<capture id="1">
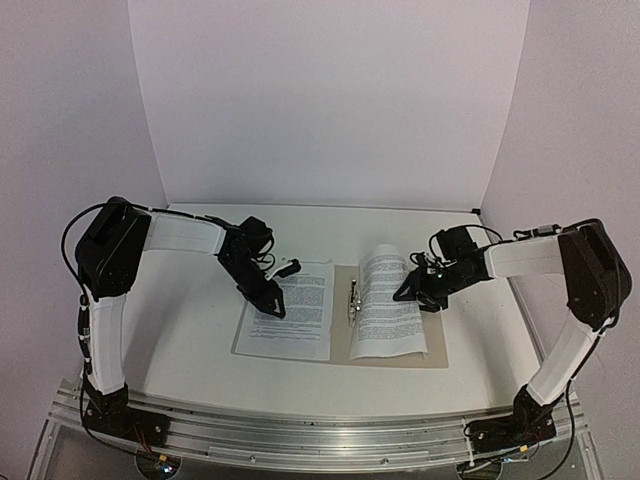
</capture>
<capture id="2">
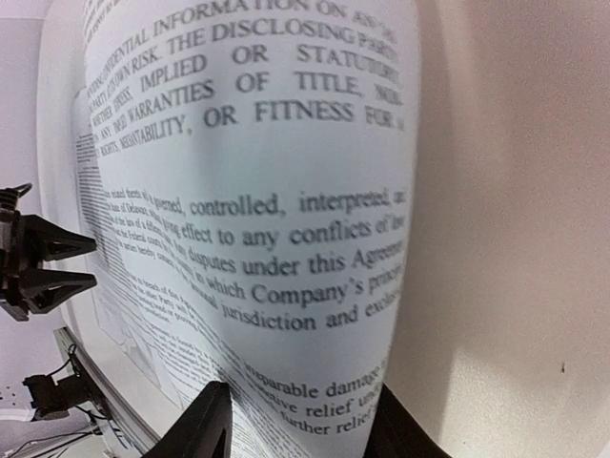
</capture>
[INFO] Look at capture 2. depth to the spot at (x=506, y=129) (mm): 87
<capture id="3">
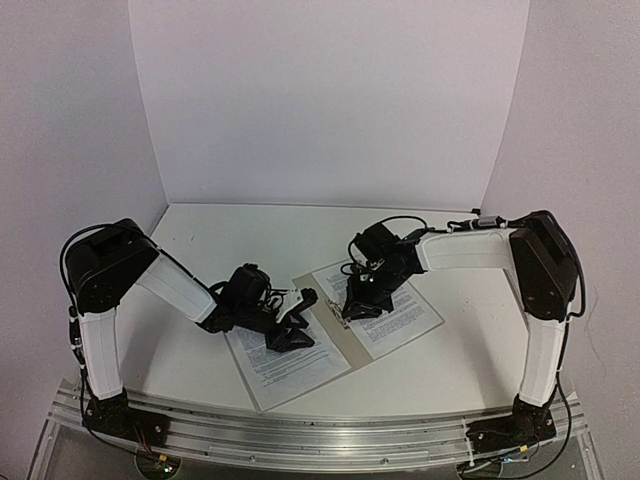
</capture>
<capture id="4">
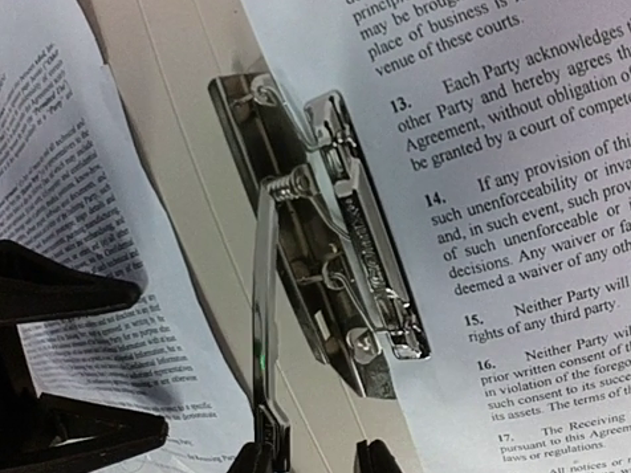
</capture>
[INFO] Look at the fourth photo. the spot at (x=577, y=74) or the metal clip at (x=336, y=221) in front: spot at (x=577, y=74)
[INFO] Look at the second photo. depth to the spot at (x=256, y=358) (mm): 79
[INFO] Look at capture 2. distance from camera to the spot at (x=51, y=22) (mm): 415
